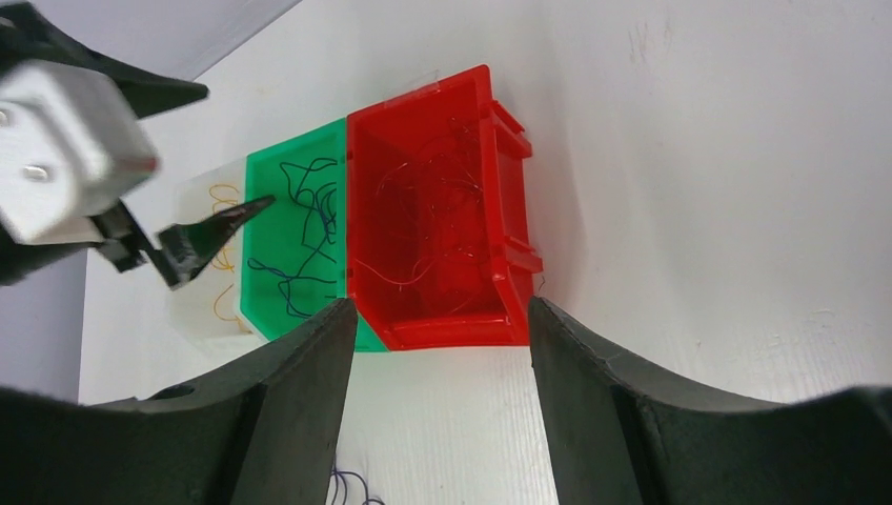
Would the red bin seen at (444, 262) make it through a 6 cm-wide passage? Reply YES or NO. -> NO
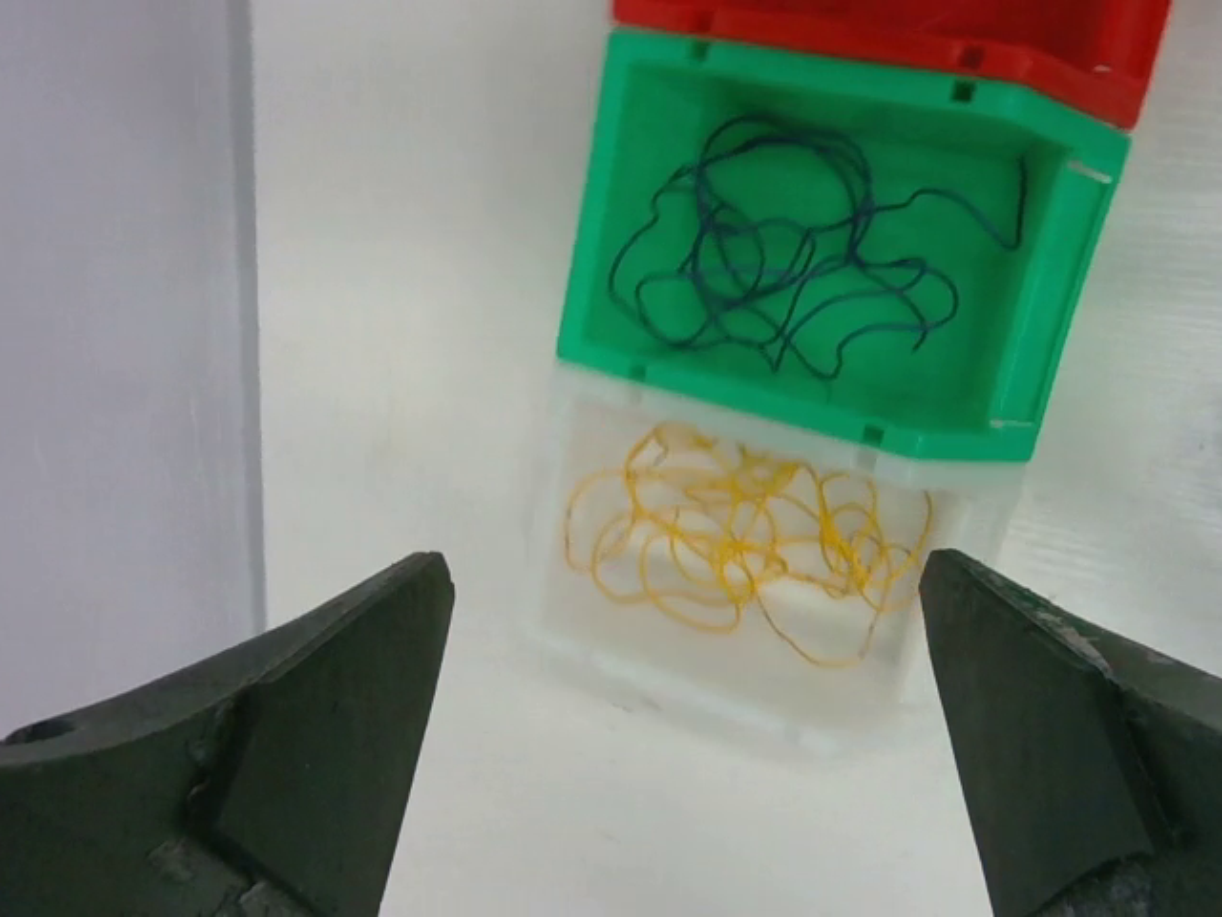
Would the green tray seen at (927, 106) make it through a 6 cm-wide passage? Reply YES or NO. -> NO
